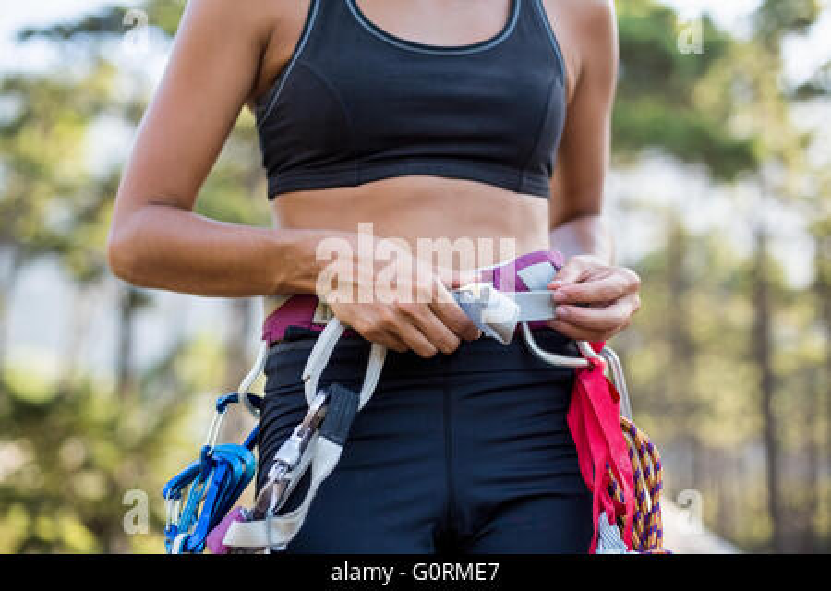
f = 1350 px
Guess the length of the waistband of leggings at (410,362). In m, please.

approximately 0.31 metres

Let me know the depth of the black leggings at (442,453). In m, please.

approximately 1.33 metres

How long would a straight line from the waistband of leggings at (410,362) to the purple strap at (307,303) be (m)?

approximately 0.13 metres

